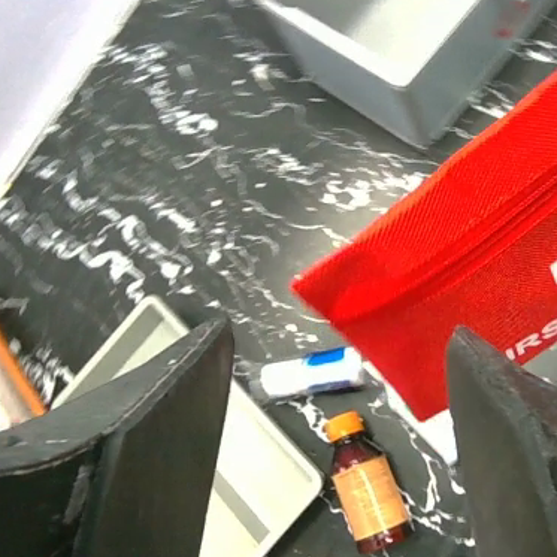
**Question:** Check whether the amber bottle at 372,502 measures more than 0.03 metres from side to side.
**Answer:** Yes.

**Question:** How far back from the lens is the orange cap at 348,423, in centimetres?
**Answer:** 45 centimetres.

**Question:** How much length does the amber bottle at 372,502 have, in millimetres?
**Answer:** 96 millimetres.

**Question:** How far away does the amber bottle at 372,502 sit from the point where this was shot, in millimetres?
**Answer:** 421 millimetres.

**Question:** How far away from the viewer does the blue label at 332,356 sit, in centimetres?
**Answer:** 48 centimetres.

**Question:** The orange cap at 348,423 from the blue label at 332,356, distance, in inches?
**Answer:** 2 inches.

